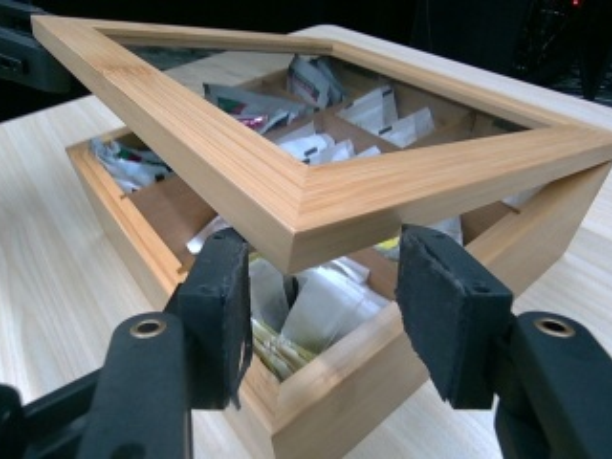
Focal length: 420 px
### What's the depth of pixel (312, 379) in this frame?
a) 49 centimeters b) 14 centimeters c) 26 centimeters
b

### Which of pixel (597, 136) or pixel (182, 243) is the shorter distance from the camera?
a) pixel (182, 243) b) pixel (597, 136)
b

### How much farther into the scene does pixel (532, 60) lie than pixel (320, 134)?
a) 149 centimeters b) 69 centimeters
a

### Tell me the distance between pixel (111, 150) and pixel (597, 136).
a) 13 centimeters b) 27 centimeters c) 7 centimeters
b

